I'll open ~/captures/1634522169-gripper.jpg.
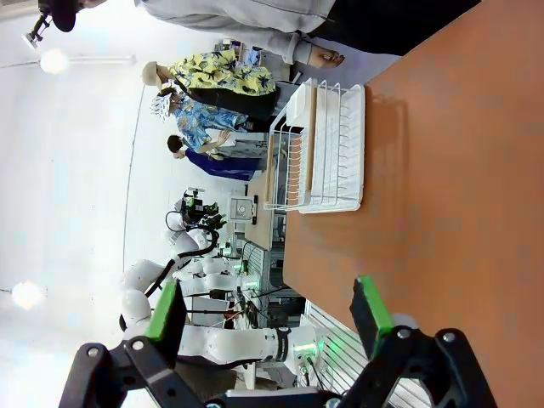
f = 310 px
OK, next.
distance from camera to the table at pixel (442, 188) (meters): 0.45
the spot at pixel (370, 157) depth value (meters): 0.68
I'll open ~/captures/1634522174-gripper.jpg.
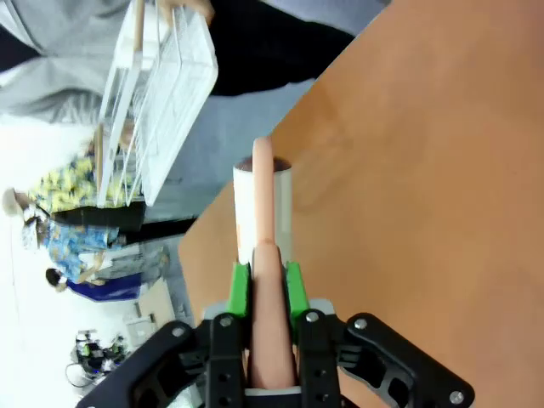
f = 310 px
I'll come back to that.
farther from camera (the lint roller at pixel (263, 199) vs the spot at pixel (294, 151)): spot at pixel (294, 151)
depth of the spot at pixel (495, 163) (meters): 0.27
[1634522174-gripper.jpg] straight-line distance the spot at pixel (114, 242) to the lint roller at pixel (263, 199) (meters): 2.33
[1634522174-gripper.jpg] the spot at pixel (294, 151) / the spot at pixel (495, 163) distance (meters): 0.34
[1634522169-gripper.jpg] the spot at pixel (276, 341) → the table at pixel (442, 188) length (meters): 0.80
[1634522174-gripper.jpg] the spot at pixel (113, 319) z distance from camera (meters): 4.61
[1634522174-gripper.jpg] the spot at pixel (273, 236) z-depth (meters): 0.20
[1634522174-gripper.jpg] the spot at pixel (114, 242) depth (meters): 2.17
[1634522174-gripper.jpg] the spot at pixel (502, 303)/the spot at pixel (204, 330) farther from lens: spot at pixel (502, 303)
